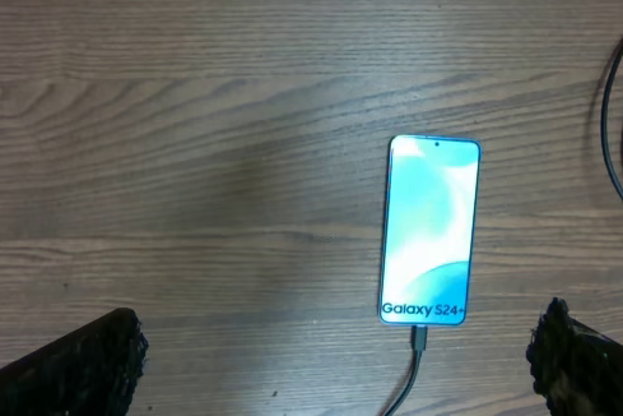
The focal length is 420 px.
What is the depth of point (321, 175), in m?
0.341
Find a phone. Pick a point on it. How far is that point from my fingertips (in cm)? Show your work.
Where the fingertips would meet: at (340, 333), depth ≈ 9.5 cm
Phone: at (433, 161), depth ≈ 33.9 cm
Forward = object depth - fingertip depth = 33.9 - 9.5 = 24.4 cm
Right of the fingertips ≈ 7.3 cm
Down from the fingertips ≈ -5.5 cm
Total distance = √(forward² + right² + down²) = √(24.4² + 7.3² + (-5.5)²) = 26.1 cm
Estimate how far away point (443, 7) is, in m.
0.337
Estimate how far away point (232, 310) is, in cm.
34.5
